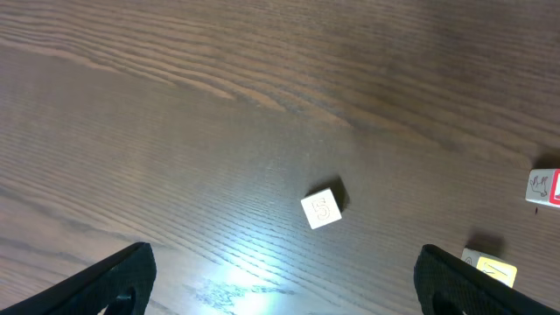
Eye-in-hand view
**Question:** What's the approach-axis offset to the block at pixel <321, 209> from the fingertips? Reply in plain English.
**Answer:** 15.1 cm forward.

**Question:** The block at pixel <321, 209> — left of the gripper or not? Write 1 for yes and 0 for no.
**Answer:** 0

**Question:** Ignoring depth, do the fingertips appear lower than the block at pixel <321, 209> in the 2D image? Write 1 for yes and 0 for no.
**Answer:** 1.

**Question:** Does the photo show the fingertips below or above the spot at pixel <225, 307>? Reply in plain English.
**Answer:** The fingertips appear above the spot at pixel <225, 307> in the photo.

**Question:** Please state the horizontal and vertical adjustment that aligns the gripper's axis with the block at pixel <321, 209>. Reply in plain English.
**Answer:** It's 3.8 cm right and 9.1 cm down in the gripper's frame.

